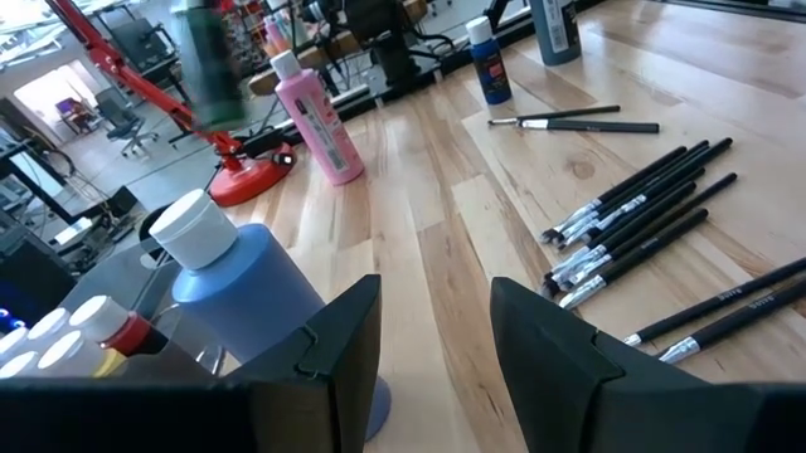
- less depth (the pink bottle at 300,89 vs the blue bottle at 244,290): blue bottle
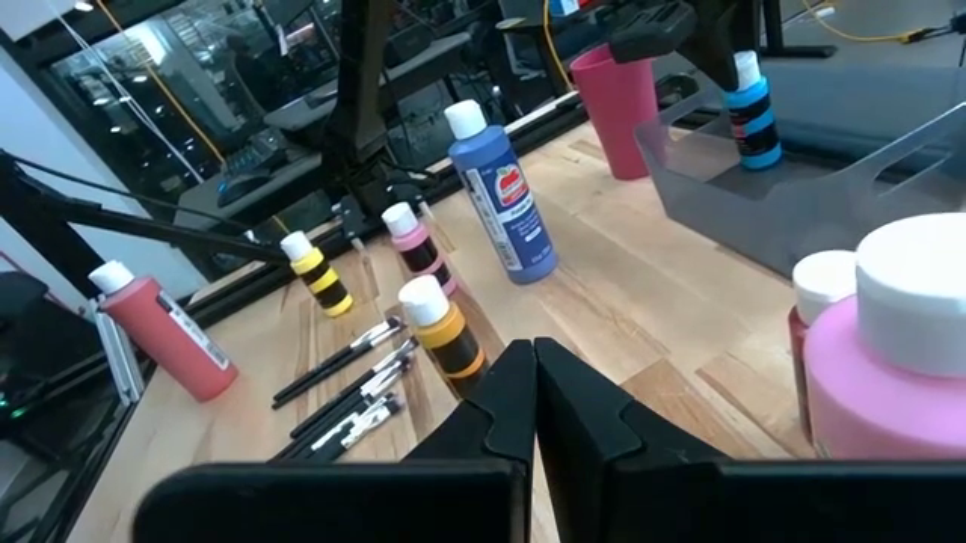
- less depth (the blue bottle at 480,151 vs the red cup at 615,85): blue bottle
